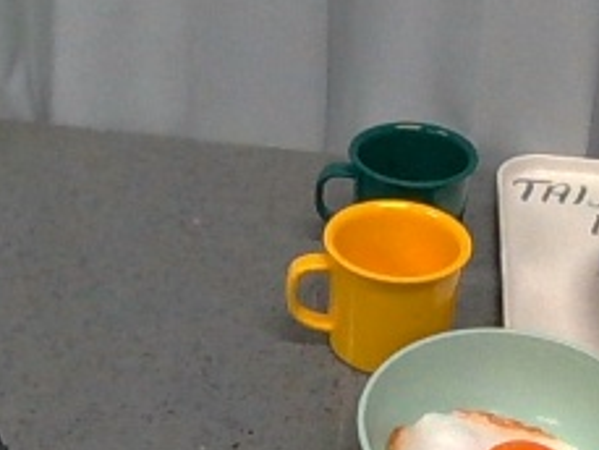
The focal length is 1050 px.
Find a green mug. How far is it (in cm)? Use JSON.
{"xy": [396, 160], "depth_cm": 64.7}
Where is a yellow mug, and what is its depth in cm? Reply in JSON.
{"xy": [396, 255], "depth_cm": 56.1}
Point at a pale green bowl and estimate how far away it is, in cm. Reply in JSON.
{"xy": [532, 378], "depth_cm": 49.0}
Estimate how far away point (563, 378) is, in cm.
48.4
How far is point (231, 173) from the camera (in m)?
0.728
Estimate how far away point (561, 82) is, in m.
0.697
